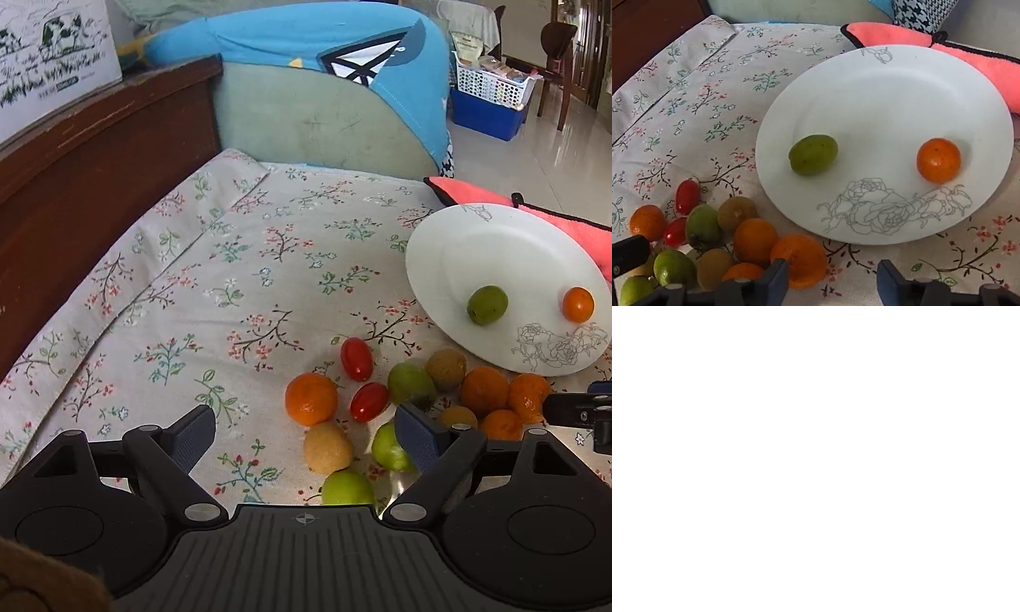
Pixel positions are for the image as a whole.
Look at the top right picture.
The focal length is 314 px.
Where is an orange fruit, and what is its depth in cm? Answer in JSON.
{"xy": [800, 259], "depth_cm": 17.4}
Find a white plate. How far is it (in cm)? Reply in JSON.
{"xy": [878, 99], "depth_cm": 26.0}
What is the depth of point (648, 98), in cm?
36.4
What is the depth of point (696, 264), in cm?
21.2
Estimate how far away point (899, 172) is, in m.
0.217
